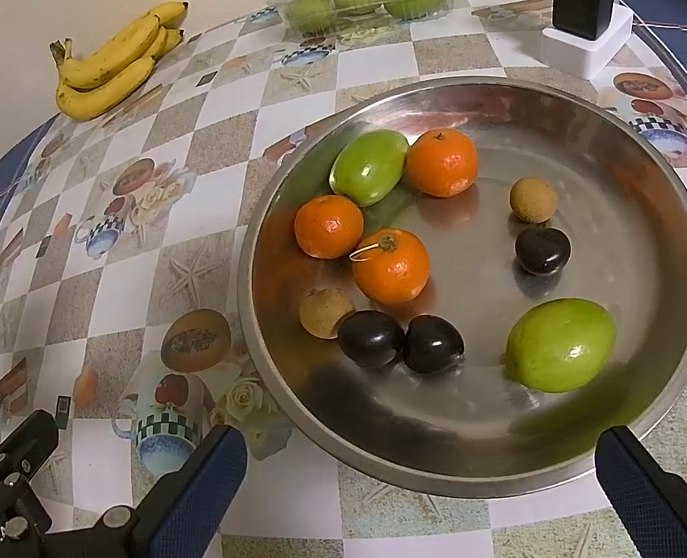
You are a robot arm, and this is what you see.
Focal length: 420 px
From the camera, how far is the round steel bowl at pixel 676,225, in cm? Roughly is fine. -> About 15 centimetres.
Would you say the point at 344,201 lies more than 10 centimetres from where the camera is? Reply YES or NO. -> YES
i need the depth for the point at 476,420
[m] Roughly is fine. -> Looks like 0.17 metres.
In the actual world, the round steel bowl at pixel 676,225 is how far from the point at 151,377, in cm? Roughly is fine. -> Straight line: 30 centimetres.
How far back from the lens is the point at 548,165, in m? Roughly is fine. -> It's 0.22 metres away.
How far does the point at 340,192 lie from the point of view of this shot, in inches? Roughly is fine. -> The depth is 9 inches.
